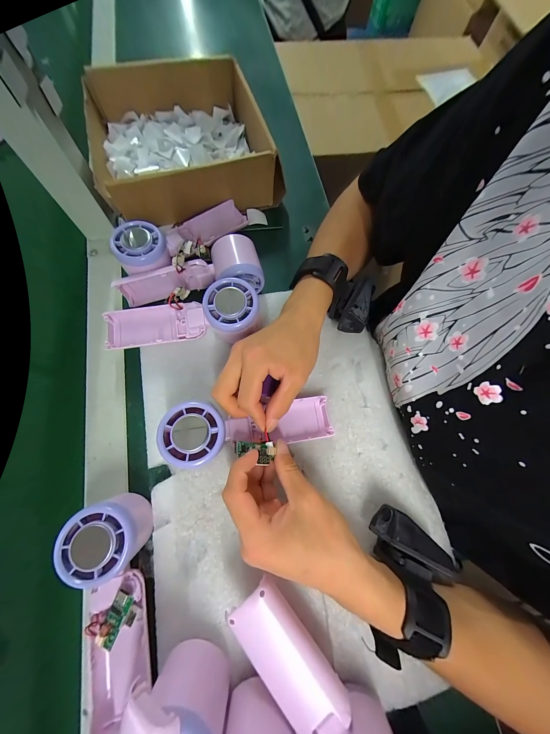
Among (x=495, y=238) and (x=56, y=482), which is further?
(x=56, y=482)

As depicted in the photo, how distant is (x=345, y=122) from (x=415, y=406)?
2.869 feet

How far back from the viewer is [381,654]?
0.19m

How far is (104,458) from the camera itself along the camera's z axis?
0.856 ft

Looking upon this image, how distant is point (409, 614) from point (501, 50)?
8.349 feet

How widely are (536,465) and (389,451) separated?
0.12m

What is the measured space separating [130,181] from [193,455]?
29.2 centimetres

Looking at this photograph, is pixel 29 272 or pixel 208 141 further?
pixel 29 272

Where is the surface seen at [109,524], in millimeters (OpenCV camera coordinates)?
(-132, 125, 201)

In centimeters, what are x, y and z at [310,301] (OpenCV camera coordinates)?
(3.6, -6.7, 25.9)

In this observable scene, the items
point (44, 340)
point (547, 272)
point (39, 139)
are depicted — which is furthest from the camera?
point (44, 340)

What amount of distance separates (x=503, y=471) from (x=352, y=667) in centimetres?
21.0

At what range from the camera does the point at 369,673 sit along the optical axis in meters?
0.22

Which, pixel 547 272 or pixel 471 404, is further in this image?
pixel 471 404

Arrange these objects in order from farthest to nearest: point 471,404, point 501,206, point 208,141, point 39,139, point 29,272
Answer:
point 29,272, point 208,141, point 39,139, point 471,404, point 501,206

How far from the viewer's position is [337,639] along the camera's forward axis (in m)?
0.22

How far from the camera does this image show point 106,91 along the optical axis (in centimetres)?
34.4

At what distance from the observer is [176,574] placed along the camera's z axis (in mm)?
228

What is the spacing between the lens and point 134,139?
34.9 centimetres

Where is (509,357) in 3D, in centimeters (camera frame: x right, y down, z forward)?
(15.1, -0.6, 16.2)

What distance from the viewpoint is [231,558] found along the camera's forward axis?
237 mm

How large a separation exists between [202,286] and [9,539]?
78.7 centimetres

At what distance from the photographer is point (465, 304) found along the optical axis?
0.623 feet
